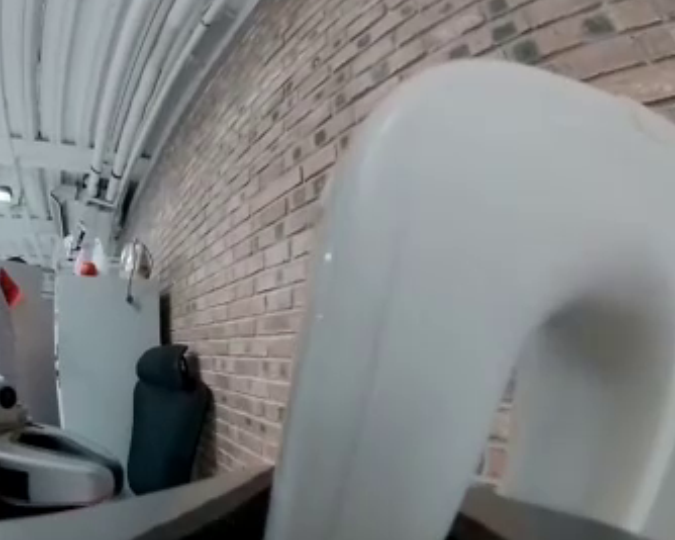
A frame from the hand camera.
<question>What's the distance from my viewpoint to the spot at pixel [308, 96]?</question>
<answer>That's 74.9 centimeters.</answer>
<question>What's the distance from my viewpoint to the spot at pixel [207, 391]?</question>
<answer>That's 103.0 centimeters.</answer>
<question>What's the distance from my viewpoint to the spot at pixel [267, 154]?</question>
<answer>That's 85.7 centimeters.</answer>
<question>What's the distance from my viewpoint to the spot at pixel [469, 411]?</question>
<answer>That's 5.6 centimeters.</answer>
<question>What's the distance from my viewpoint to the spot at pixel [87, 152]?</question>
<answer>That's 222.2 centimeters.</answer>
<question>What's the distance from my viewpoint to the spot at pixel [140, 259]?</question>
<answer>That's 136.6 centimeters.</answer>
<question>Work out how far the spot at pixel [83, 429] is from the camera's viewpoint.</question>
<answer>About 96.9 centimeters.</answer>
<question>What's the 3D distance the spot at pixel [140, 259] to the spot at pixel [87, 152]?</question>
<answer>I get 182.0 centimeters.</answer>
